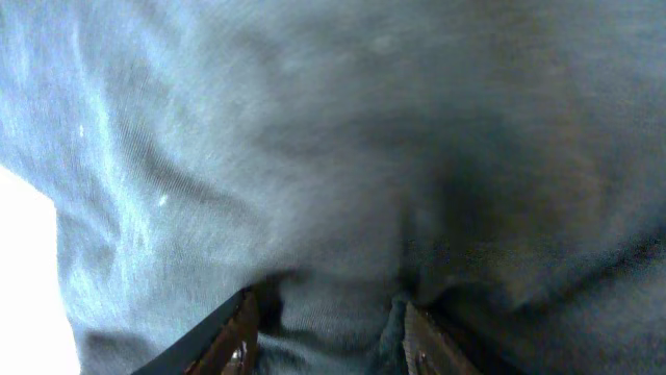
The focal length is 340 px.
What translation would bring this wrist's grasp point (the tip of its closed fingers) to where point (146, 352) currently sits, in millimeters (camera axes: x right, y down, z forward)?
(-63, 22, 20)

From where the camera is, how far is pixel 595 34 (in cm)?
7.0

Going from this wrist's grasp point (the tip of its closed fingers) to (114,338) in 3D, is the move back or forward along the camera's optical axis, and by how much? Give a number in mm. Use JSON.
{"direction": "forward", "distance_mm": 23}

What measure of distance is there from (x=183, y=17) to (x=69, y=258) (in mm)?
95

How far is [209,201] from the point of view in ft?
0.310

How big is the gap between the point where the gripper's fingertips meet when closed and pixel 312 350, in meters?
0.014

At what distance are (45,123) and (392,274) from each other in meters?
0.119

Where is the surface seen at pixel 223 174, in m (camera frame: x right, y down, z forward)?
(-0.029, -0.003, 0.092)

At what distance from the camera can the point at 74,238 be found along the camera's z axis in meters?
0.117

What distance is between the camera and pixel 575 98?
74mm

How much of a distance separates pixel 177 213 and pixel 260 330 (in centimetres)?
4.2

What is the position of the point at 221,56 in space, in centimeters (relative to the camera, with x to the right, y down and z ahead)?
(-2.8, -3.3, 8.6)

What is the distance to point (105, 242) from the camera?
4.40 inches

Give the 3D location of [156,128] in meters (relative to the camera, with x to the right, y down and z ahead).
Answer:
(-0.049, -0.016, 0.096)

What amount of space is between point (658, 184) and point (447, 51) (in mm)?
54

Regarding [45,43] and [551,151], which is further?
[45,43]

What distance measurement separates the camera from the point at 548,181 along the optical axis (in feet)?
0.254

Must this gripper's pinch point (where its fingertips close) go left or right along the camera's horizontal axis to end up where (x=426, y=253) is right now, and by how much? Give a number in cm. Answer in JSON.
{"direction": "right", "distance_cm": 2.4}

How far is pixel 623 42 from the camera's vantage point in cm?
7.0

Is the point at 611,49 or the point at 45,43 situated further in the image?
the point at 45,43

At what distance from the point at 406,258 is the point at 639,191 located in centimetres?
5.3

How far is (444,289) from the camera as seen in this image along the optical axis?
86mm

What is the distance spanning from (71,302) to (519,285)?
0.147 meters

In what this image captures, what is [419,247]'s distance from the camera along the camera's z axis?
0.085 m
